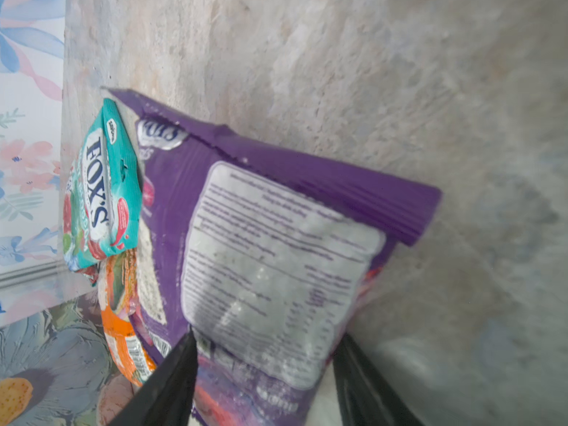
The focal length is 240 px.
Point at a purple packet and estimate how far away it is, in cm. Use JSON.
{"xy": [271, 229], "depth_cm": 7.0}
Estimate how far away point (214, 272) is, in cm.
8.0
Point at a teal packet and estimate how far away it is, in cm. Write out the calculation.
Location: (103, 194)
Opposite edges: (101, 259), (103, 101)
Size in the image = √((103 − 101)² + (259 − 101)²) = 158 px
Real size ≈ 13.4 cm
Distance from the camera = focal length × real size / size in the image = 240 × 13.4 / 158 = 20.4 cm
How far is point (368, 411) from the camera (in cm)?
7.0
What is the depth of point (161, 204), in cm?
8.9
